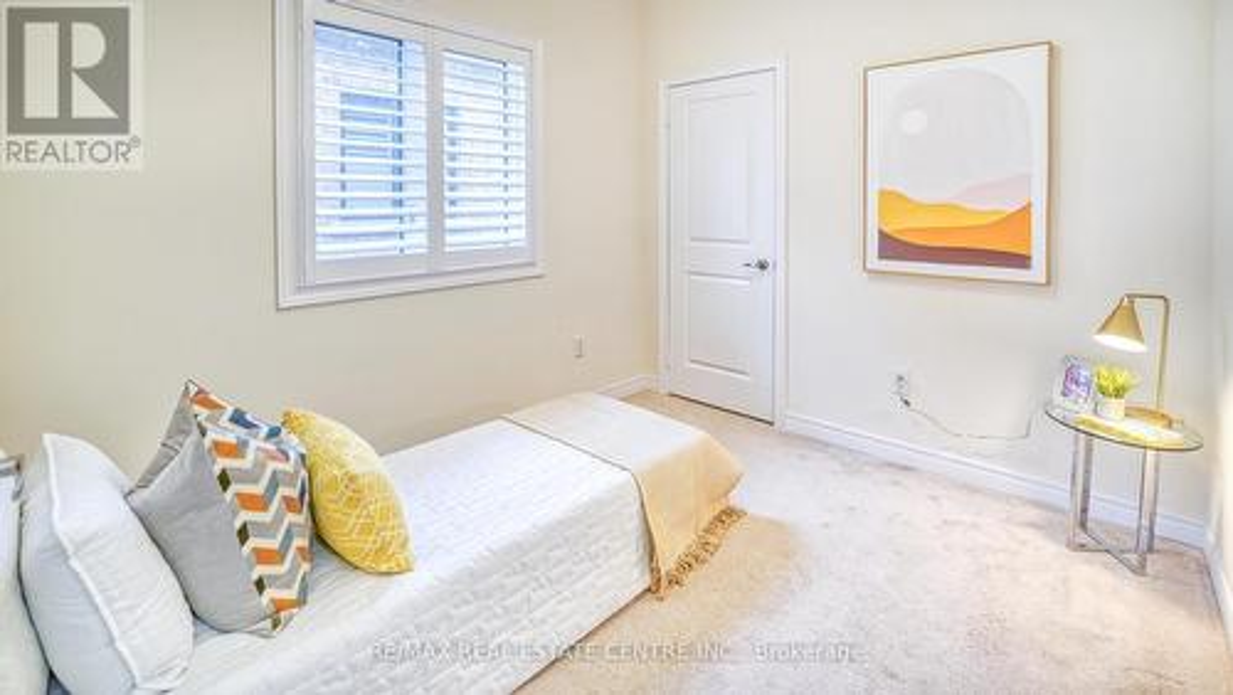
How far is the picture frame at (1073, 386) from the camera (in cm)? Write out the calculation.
Edge pixels: (1073, 355), (1073, 411)
True span ≈ 22.2 cm
Span in pixels = 411 − 355 = 56 px
Focal length ≈ 680 px
Distance = focal length × true span / span in pixels = 680 × 22.2 / 56 = 269.6 cm
